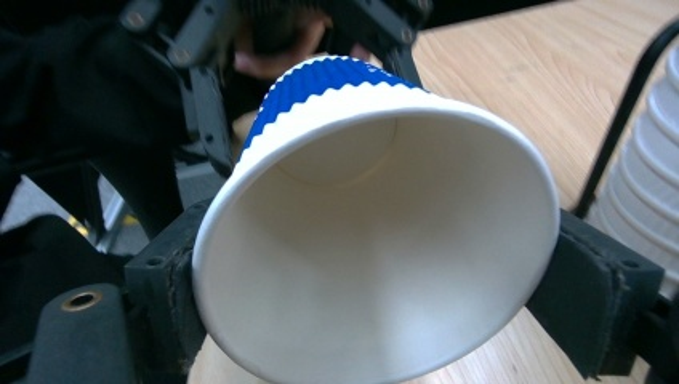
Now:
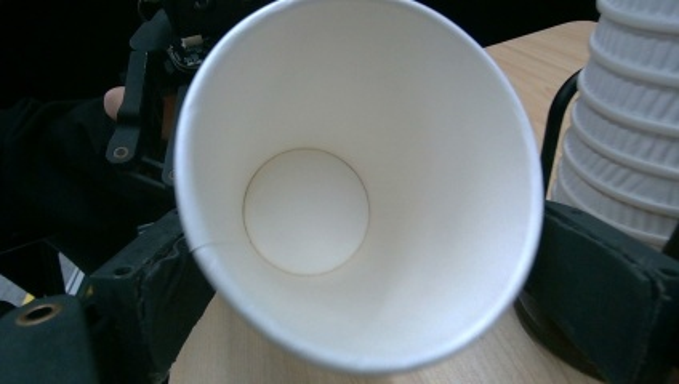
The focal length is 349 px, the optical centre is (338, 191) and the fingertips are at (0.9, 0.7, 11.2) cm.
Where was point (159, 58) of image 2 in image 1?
out of view
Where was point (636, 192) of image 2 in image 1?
out of view
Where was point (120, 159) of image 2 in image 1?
[181, 63]
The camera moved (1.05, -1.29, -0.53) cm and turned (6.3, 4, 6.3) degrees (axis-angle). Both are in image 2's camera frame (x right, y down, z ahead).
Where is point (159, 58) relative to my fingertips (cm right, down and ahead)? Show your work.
Match in image 1: out of view, so can't triangulate
Depth by eye ≈ 15.1 cm
Right of the camera = (x - centre x) × depth / focal length = (159 - 338) × 15.1 / 349 = -7.7 cm
Down from the camera = (y - centre y) × depth / focal length = (58 - 191) × 15.1 / 349 = -5.8 cm
Offset = (right, down, depth) - fingertips = (-7.7, -5.8, 15.1) - (0.9, 0.7, 11.2) = (-8.6, -6.5, 3.9) cm
Between the fingers? no
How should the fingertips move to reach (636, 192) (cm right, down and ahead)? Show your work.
Match in image 1: out of view, so can't triangulate
Depth by eye ≈ 12.2 cm
Right of the camera = (x - centre x) × depth / focal length = (636 - 338) × 12.2 / 349 = 10.4 cm
Down from the camera = (y - centre y) × depth / focal length = (192 - 191) × 12.2 / 349 = 0.0 cm
Offset = (right, down, depth) - fingertips = (10.4, 0.0, 12.2) - (0.9, 0.7, 11.2) = (9.5, -0.7, 1.0) cm
Between the fingers? no
